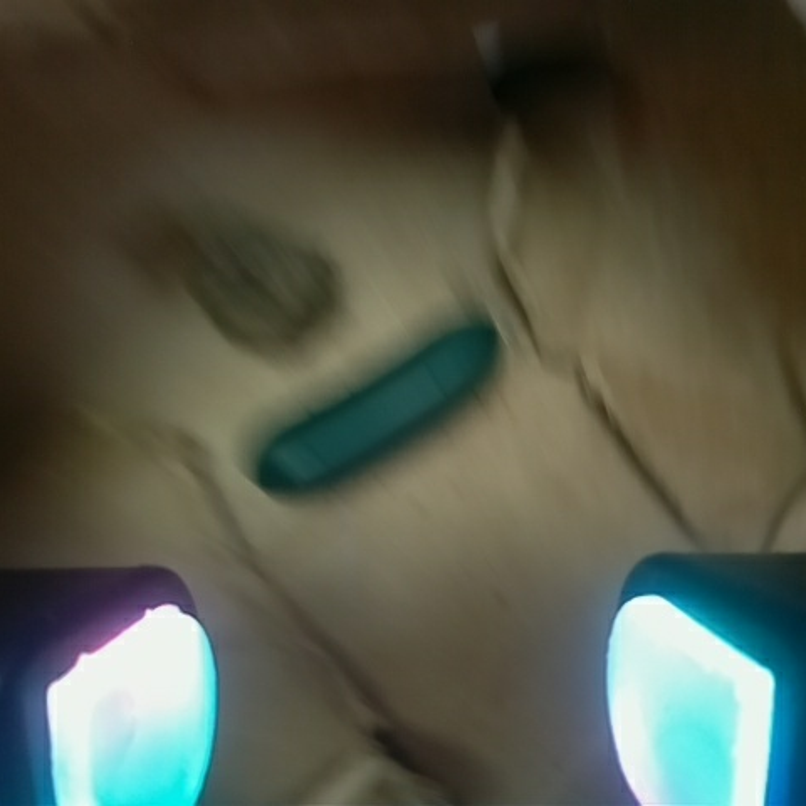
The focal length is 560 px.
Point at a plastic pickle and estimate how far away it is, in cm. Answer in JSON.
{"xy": [380, 408], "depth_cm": 15.2}
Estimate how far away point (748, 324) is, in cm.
17.0
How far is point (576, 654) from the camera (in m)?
0.149
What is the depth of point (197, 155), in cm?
14.8
